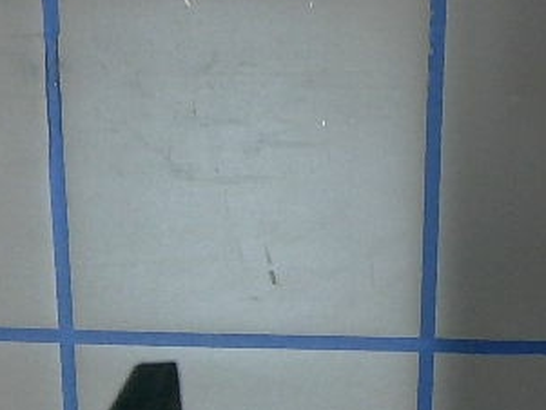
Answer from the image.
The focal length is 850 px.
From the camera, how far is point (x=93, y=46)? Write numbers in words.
fifty-four centimetres
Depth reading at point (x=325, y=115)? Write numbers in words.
fifty-three centimetres
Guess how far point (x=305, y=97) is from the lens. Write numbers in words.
fifty-three centimetres
